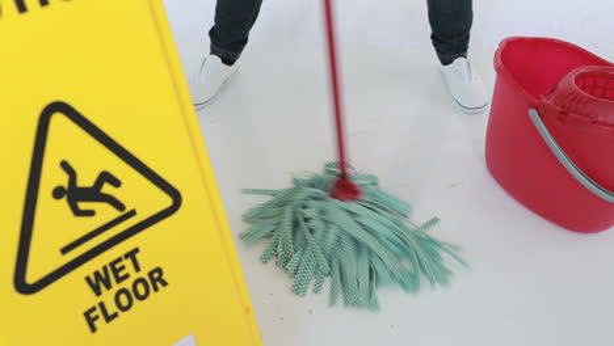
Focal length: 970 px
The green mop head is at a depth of 1.81 metres.
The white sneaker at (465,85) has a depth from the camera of 2.25 metres.
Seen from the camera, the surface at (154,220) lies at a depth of 1.28 metres.
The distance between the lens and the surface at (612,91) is 1.88 metres.
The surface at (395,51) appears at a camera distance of 2.51 metres.
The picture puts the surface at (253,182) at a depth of 2.04 metres.
